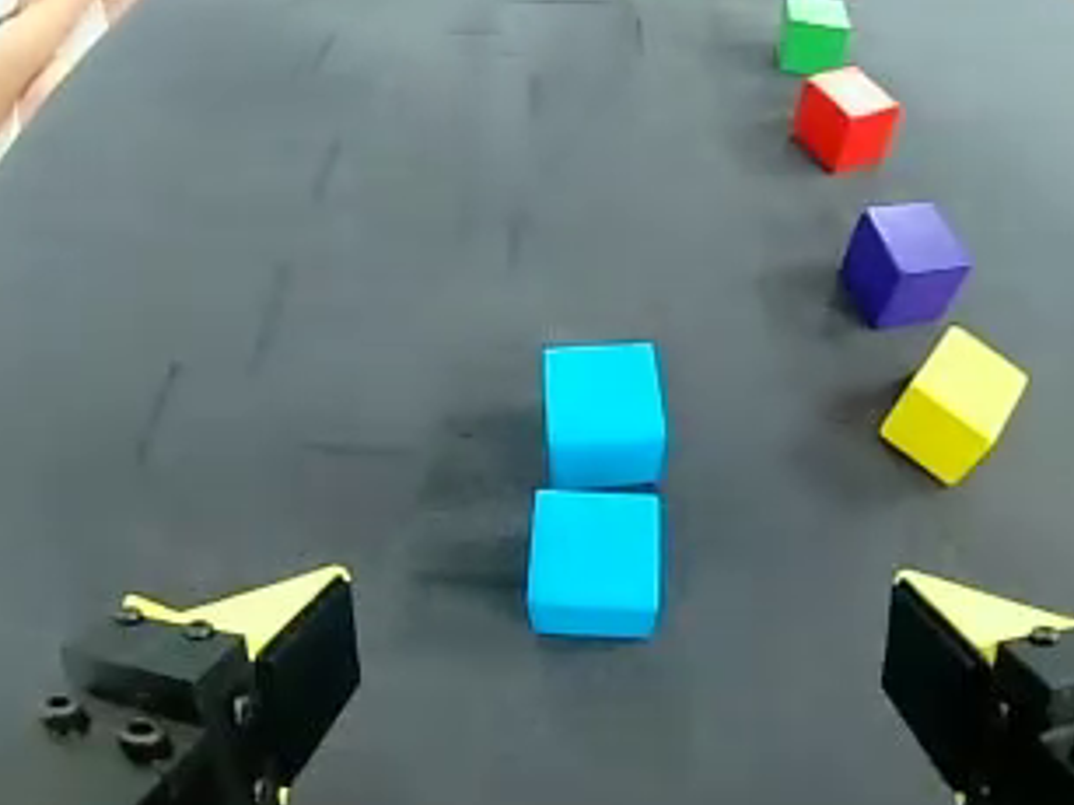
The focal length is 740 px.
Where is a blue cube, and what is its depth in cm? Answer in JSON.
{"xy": [596, 544], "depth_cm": 17.1}
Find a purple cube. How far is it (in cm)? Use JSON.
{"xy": [907, 264], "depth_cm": 22.9}
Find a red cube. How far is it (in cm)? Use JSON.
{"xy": [844, 113], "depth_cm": 27.9}
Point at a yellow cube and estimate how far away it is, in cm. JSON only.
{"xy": [946, 421], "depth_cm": 19.8}
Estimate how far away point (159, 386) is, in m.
0.221
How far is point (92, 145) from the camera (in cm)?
30.1
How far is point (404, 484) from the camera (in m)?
0.207
